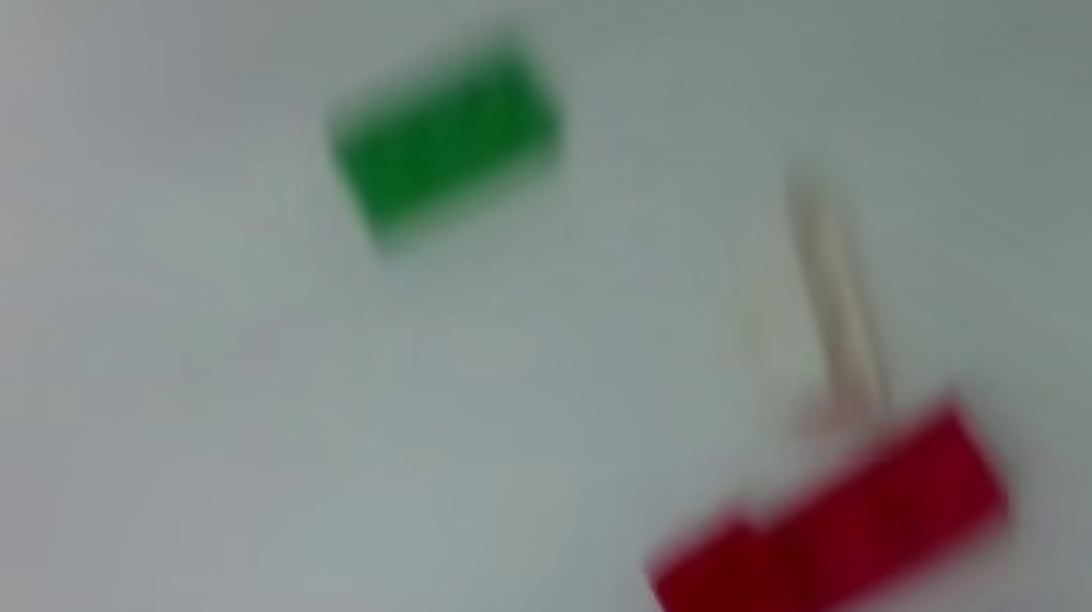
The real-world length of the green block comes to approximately 0.032m.
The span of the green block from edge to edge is 0.019m.
